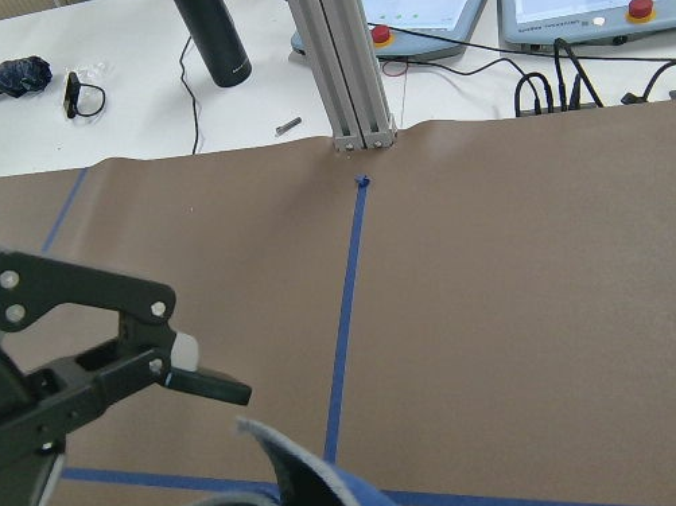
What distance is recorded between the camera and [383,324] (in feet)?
1.856

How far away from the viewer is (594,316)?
1.701ft

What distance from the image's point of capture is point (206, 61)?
1020 mm

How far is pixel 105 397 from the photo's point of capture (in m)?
0.247

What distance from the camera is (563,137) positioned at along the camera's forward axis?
641 mm

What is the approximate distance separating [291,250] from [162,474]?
0.799 ft

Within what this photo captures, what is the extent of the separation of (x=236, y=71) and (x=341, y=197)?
46.8cm

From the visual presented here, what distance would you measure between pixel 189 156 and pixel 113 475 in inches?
15.69

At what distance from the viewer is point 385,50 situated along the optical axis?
93.6cm

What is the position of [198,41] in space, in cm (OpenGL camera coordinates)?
(-22.6, 34.4, -98.7)

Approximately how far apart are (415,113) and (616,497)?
1.887 ft

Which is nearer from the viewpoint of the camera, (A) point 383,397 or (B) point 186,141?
(A) point 383,397

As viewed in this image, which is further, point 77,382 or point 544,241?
point 544,241

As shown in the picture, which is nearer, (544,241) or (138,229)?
(544,241)

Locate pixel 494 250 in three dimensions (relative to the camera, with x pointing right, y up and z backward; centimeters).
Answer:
(14.5, 0.2, -58.2)

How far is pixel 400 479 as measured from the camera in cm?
48.2

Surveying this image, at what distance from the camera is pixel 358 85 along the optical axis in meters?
0.628

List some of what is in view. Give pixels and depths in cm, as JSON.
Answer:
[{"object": "black bottle", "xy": [210, 18], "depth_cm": 95.5}, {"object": "aluminium post", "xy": [326, 26], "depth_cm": 57.3}]
